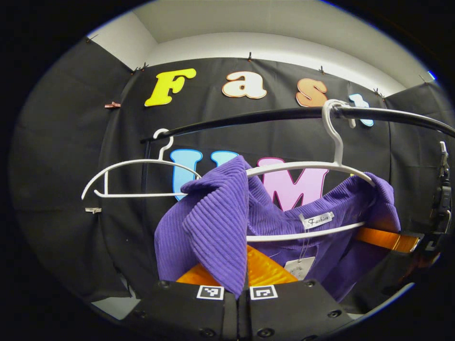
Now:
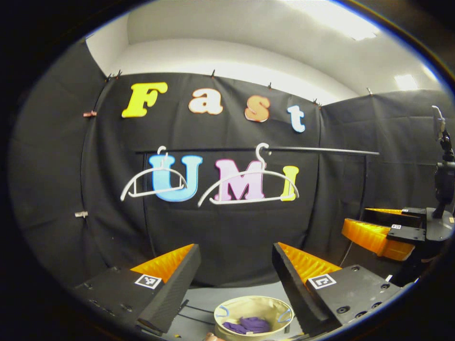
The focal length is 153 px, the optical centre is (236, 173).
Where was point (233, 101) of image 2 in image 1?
[279, 85]
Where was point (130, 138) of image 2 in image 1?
[154, 128]
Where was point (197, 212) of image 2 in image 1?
hidden
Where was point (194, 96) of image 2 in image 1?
[229, 79]
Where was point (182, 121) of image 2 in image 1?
[214, 107]
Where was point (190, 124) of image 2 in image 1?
[225, 111]
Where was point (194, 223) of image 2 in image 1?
hidden
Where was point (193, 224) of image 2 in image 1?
hidden
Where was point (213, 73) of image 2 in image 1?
[250, 56]
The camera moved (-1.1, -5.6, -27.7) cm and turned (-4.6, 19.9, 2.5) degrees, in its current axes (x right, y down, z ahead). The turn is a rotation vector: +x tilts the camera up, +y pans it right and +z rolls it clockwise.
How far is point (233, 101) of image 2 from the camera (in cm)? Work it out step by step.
Same point in image 1: (279, 85)
Lens distortion: too large to triangulate
Depth ≈ 98.0 cm
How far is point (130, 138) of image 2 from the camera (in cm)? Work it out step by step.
Same point in image 1: (154, 128)
Lens distortion: too large to triangulate
Depth ≈ 77.0 cm
